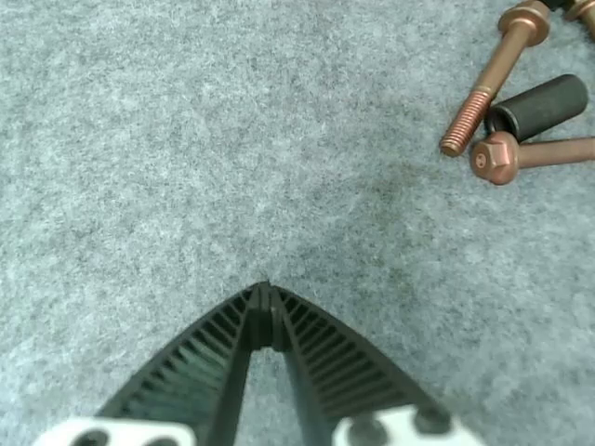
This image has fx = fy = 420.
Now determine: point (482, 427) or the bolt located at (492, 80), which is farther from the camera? the bolt located at (492, 80)
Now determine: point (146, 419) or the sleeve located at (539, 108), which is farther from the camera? the sleeve located at (539, 108)
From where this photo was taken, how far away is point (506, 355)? 0.151 metres
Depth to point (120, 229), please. 0.161 metres
